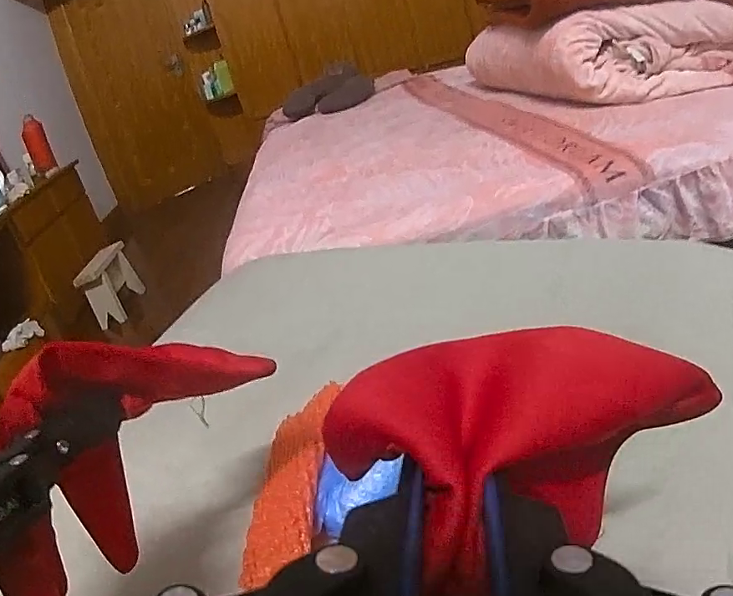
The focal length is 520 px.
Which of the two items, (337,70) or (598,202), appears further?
(337,70)

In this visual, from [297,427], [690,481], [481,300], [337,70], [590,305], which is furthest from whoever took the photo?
[337,70]

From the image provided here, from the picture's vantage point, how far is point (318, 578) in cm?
7.0

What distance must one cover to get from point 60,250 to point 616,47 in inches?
87.11

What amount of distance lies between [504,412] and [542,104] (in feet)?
3.857

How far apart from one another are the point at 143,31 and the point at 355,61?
1.610 meters

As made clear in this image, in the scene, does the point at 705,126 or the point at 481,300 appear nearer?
the point at 481,300

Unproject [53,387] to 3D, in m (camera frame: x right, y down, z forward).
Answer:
(-0.125, 0.032, 0.173)

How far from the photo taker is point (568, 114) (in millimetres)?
987

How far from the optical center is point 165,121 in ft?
11.177

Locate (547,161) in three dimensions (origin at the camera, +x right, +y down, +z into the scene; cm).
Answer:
(29.7, -23.4, 80.3)

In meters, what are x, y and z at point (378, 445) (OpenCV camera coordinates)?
(0.002, 0.033, 0.111)

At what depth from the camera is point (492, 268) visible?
1.448ft

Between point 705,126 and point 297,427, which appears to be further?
point 705,126

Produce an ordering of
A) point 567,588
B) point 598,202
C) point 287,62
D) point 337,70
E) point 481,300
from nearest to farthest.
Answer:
1. point 567,588
2. point 481,300
3. point 598,202
4. point 337,70
5. point 287,62

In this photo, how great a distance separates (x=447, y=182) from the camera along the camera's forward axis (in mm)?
834

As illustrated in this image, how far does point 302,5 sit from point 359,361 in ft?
9.921

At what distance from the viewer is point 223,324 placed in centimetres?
51.9

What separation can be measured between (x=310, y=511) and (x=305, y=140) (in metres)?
1.363

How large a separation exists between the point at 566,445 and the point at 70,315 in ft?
7.443

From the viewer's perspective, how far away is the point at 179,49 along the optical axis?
3132 millimetres

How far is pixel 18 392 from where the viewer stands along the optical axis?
0.555ft

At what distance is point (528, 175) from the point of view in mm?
779
